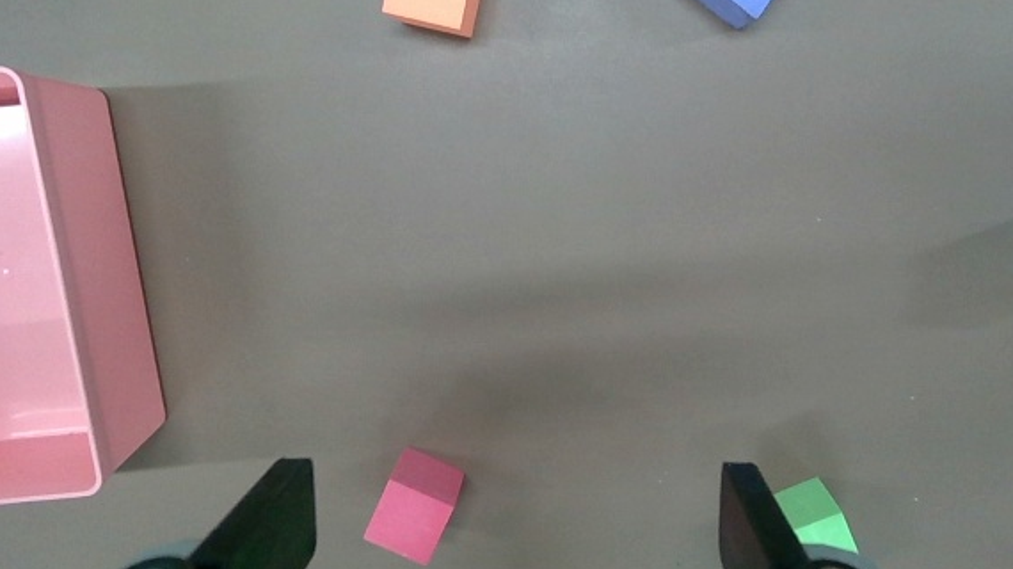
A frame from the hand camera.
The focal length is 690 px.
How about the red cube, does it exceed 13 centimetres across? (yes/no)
No.
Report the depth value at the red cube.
56.8 centimetres.
